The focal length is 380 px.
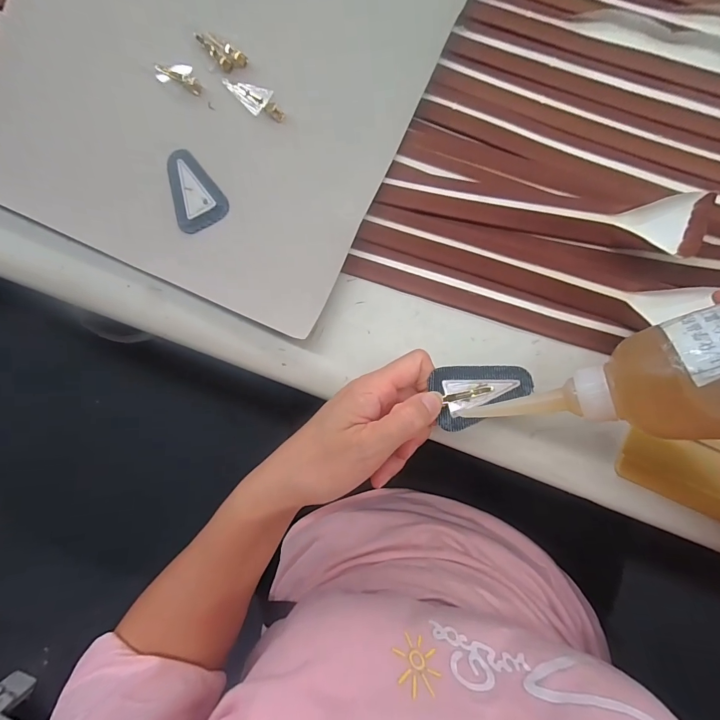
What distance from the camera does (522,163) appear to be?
0.282 m

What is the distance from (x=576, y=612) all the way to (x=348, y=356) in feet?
1.110

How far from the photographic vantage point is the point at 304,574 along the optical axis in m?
0.380

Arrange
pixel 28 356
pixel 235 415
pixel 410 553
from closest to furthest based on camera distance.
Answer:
pixel 410 553 → pixel 28 356 → pixel 235 415

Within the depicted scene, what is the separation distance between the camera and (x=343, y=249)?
0.924ft

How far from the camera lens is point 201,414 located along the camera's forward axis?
5.163 feet

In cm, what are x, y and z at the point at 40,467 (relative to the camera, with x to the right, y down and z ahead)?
(-98.5, 33.1, 116.8)

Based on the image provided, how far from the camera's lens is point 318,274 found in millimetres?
283

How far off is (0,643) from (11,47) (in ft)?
4.927

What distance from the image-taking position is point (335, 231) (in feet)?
0.934

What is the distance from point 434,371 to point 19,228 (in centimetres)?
37.1

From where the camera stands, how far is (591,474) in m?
0.267

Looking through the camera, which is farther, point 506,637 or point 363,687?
point 506,637

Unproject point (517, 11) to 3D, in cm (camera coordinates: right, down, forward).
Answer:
(12.2, -26.9, 29.2)

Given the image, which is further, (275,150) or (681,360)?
(275,150)

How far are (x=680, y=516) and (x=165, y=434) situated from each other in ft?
5.148

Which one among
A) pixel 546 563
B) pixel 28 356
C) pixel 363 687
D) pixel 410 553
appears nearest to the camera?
pixel 363 687

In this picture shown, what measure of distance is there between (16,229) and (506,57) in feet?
1.412

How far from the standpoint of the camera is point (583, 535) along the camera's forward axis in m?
0.434

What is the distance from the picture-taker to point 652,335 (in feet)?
0.565

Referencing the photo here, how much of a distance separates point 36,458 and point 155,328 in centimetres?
123.2

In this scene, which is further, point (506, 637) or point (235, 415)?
point (235, 415)

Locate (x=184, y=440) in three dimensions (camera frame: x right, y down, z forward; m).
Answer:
(-0.704, 0.325, 1.519)
